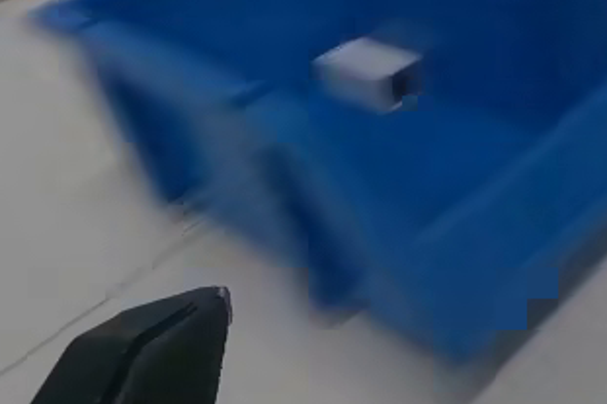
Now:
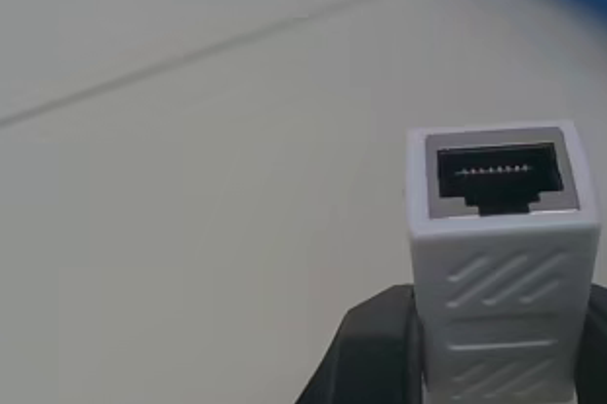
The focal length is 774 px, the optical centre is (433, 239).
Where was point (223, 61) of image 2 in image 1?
out of view
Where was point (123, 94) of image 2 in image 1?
out of view
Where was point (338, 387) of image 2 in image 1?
on the gripper
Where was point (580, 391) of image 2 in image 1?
on the gripper
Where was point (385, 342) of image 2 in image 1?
on the gripper
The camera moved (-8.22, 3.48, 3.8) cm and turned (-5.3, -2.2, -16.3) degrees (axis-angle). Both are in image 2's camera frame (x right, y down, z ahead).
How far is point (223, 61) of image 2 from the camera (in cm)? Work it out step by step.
Same point in image 1: out of view, so can't triangulate
Depth by eye: about 19.7 cm
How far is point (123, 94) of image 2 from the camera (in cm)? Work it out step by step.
Same point in image 1: out of view, so can't triangulate
Depth by eye: about 18.8 cm
